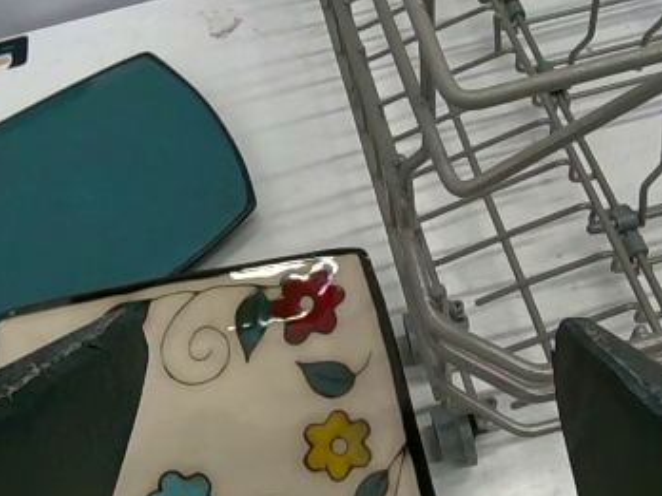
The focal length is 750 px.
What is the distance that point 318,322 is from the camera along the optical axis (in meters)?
0.397

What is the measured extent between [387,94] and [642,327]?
22.6cm

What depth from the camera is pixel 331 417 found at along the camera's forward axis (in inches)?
14.52

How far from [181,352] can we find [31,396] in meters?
0.292

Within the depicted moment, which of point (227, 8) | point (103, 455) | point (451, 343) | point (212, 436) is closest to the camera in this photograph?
point (103, 455)

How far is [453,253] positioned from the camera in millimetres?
386

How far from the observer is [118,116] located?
497 millimetres

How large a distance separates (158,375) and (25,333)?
77mm

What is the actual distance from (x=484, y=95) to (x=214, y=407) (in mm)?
250

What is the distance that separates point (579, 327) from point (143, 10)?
1.746ft

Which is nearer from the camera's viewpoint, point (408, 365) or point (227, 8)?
point (408, 365)

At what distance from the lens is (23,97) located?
554 millimetres

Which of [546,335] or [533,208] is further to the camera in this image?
[533,208]

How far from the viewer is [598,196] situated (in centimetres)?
39.5

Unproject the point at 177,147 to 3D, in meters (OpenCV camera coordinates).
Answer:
(-0.095, -0.063, 0.475)

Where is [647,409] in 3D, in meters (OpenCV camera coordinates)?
(0.041, 0.021, 0.094)

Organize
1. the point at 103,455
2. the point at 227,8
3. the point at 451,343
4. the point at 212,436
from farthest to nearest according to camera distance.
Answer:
the point at 227,8 → the point at 212,436 → the point at 451,343 → the point at 103,455

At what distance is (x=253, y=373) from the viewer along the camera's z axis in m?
0.386

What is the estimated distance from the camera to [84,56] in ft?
1.867

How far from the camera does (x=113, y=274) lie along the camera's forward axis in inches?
16.98

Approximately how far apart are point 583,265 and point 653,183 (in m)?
0.057

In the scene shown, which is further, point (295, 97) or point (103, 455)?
point (295, 97)

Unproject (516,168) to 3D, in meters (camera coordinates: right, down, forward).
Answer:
(0.048, -0.021, 0.191)
